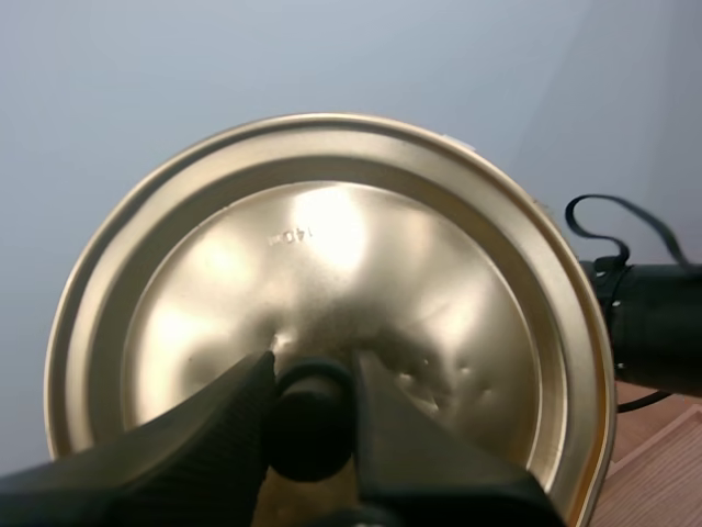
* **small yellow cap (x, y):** Can't see any small yellow cap.
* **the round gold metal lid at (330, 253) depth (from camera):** 135 millimetres.
